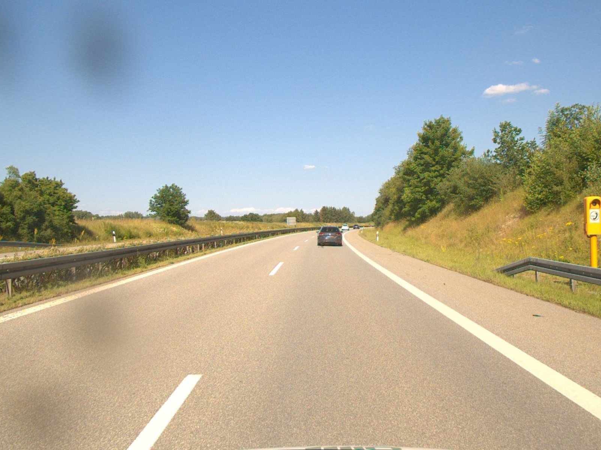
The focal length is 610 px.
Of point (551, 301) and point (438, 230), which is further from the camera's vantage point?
point (438, 230)

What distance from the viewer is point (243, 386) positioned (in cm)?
585

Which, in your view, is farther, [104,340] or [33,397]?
[104,340]

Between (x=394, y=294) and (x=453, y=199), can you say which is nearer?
(x=394, y=294)

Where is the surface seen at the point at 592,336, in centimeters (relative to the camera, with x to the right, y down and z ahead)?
(410, 149, 837)

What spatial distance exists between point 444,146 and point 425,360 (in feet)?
189

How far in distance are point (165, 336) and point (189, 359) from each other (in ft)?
4.71

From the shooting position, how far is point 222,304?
11.5m

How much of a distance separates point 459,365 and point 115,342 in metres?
4.31

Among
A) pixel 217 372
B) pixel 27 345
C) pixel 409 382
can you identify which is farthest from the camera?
pixel 27 345

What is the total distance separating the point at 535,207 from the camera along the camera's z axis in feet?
103

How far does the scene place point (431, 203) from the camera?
6203 centimetres

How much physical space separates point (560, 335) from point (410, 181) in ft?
190

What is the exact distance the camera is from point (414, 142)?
6434 centimetres

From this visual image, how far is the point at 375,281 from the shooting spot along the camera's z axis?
16.2 metres

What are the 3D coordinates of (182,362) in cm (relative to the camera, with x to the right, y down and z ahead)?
(-129, 144, 671)

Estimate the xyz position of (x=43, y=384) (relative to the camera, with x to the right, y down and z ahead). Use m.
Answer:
(-2.46, 1.46, 5.92)

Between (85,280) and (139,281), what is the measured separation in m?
1.44

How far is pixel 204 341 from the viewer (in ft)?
26.3

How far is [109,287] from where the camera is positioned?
576 inches

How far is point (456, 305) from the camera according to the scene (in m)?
11.5

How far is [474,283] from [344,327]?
25.8 feet

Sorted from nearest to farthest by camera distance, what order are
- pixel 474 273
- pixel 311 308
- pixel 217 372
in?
pixel 217 372, pixel 311 308, pixel 474 273
